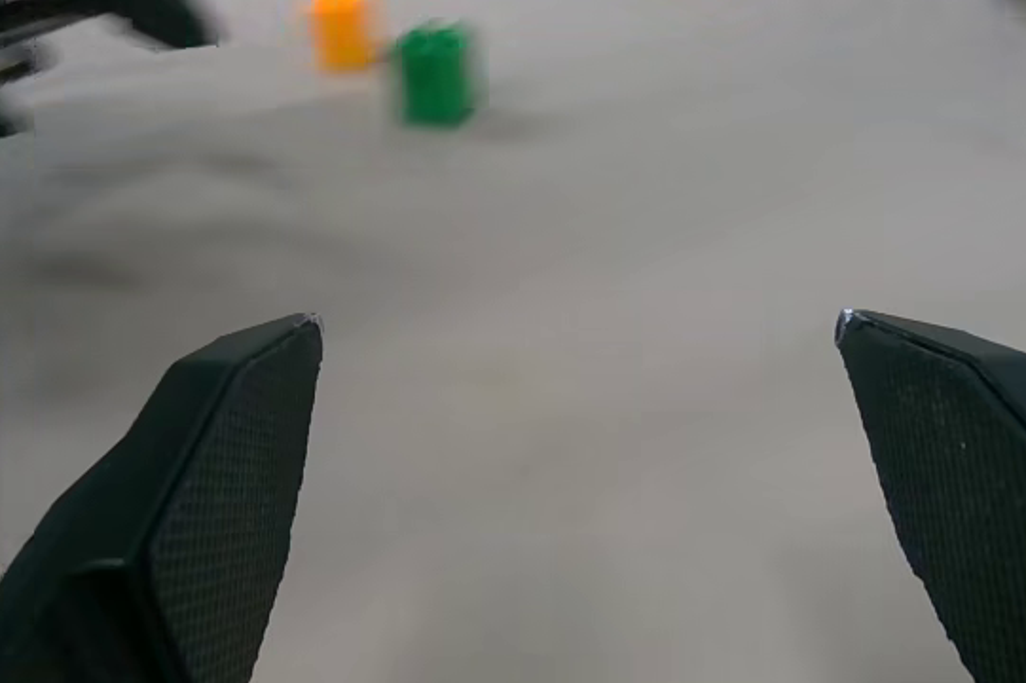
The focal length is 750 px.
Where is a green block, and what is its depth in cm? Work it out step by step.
Pixel: (433, 55)
Edge pixels: (430, 23), (436, 123)
Apparent span = √((436 - 430)² + (123 - 23)²) = 100 px
Real span ≈ 4.6 cm
Depth = focal length · real span / apparent span = 750 · 4.6 / 100 = 34.5 cm
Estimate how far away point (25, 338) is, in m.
0.239
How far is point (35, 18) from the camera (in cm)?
25.0
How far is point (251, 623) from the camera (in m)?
0.073
